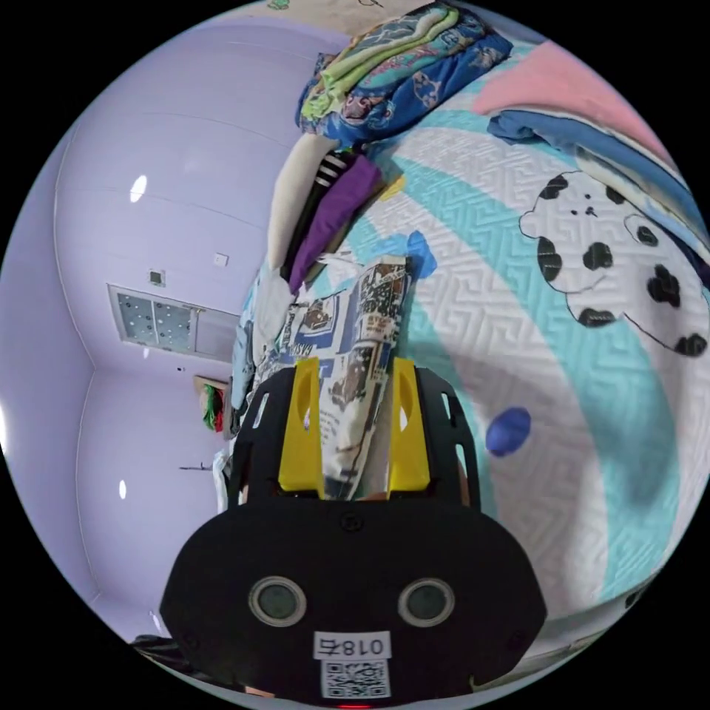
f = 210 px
Of the spot at (389, 230) and the spot at (212, 353), the one sitting further away is the spot at (212, 353).
The estimated distance from the spot at (212, 353) to the spot at (380, 228) is 249.4 cm.
The camera is separated from the spot at (464, 186) by 19.9 cm.
